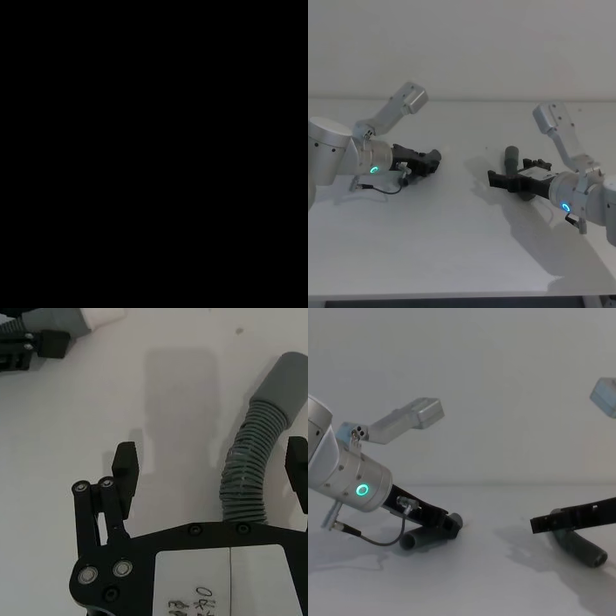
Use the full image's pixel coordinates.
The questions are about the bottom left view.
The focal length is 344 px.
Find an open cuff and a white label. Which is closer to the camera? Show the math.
Open cuff: pixel (291, 381), depth ≈ 18.5 cm
White label: pixel (224, 588), depth ≈ 9.9 cm
Compare the depths: 9.9 < 18.5
Closer to the camera: white label
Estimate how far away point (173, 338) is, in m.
0.25
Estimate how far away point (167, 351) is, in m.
0.24
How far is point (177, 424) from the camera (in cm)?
21.7
